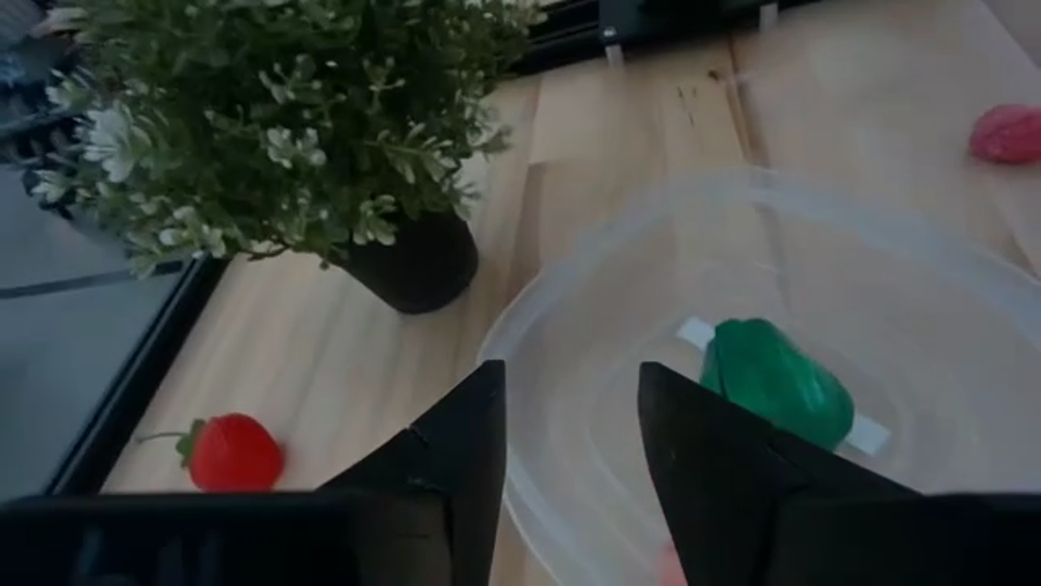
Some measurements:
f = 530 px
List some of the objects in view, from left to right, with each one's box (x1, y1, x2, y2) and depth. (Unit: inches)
potted plant: [37, 0, 534, 313], 7.4 in
red strawberry: [140, 413, 285, 492], 10.3 in
clear plastic bowl: [481, 171, 1041, 586], 8.2 in

